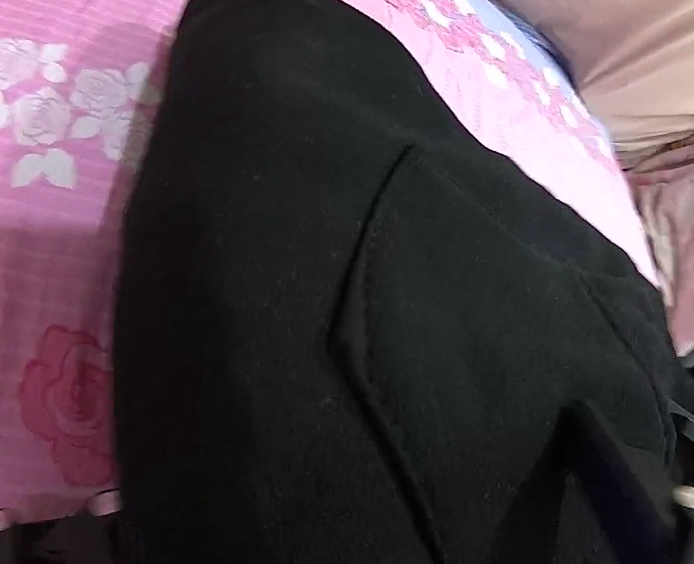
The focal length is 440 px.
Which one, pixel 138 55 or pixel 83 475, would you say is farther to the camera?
pixel 138 55

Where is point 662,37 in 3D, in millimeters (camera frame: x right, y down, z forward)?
(449, -370, 458)

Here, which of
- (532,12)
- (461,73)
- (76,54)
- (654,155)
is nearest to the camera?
(76,54)

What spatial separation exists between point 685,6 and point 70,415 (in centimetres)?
74.0

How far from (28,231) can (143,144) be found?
0.050 metres

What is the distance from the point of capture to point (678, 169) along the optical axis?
646mm

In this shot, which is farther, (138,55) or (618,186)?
(618,186)

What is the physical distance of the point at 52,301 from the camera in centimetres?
9.9

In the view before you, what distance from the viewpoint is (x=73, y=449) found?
88mm

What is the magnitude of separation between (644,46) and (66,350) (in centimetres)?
73.9

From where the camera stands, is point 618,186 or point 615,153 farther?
point 615,153

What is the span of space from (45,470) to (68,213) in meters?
0.069

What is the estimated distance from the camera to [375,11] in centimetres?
28.6

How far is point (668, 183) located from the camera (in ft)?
2.169

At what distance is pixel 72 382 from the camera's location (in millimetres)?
95

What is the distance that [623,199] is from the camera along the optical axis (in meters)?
0.593

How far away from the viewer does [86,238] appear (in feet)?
0.363

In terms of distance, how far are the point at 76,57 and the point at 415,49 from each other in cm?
25.1

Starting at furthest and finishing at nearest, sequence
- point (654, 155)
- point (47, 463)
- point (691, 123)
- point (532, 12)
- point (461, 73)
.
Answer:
point (654, 155)
point (691, 123)
point (532, 12)
point (461, 73)
point (47, 463)

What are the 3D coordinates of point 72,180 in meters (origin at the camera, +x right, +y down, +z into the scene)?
(-0.083, -0.030, 0.113)

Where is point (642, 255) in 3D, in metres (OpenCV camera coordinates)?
(0.439, -0.043, 0.559)

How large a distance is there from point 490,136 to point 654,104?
0.521m

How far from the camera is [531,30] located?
55.8cm
